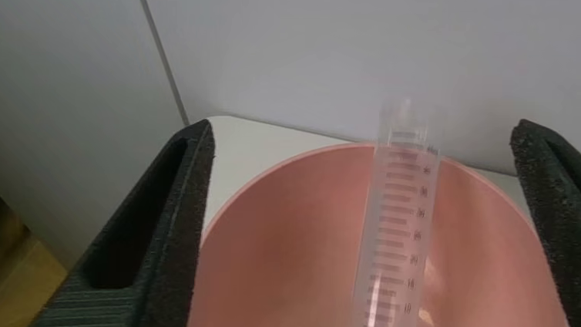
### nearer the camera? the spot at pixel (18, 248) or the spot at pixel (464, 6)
The spot at pixel (464, 6).

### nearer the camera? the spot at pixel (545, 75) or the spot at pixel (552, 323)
The spot at pixel (552, 323).

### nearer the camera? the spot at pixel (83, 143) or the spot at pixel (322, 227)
The spot at pixel (322, 227).

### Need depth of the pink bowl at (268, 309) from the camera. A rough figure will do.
10 inches.

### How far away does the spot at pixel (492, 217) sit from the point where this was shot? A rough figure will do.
9 inches.

